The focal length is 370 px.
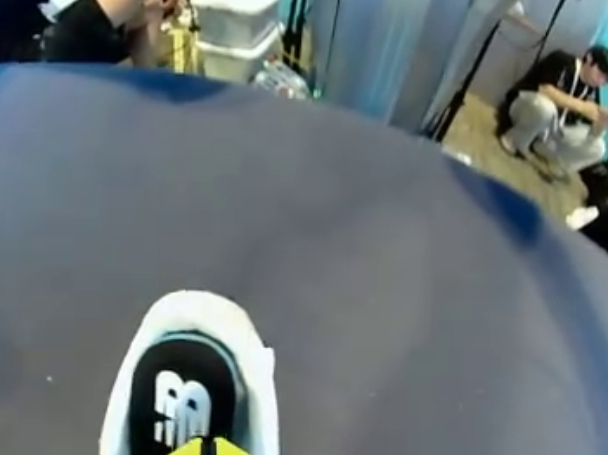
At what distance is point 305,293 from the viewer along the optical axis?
29.7 cm

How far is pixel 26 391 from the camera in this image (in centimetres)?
20.4

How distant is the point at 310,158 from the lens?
1.264 ft

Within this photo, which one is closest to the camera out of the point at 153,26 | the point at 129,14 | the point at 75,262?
the point at 75,262

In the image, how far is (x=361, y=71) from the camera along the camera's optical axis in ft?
2.214

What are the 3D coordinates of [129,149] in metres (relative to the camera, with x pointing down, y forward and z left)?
(-0.091, 0.358, 0.181)

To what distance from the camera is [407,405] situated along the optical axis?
0.852 feet

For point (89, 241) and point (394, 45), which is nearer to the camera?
point (89, 241)

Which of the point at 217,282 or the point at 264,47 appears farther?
the point at 264,47

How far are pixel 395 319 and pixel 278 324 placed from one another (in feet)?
0.334

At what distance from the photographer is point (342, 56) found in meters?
0.690

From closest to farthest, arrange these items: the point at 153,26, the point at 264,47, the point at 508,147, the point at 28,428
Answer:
the point at 28,428 < the point at 153,26 < the point at 264,47 < the point at 508,147

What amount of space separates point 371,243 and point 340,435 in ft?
0.560

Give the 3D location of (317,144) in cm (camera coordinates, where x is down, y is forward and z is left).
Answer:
(-9.2, 39.9, -1.8)

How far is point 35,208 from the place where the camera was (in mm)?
300

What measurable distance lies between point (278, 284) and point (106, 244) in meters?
0.156

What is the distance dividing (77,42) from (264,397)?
3.658 ft

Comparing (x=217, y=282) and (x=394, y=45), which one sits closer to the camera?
(x=217, y=282)

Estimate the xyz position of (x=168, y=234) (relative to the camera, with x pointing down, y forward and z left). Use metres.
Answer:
(0.004, 0.306, 0.117)

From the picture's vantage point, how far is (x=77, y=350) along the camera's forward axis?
0.767 feet

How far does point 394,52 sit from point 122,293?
23.68 inches

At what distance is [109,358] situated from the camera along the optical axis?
0.236 m

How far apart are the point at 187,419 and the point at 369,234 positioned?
0.235 meters
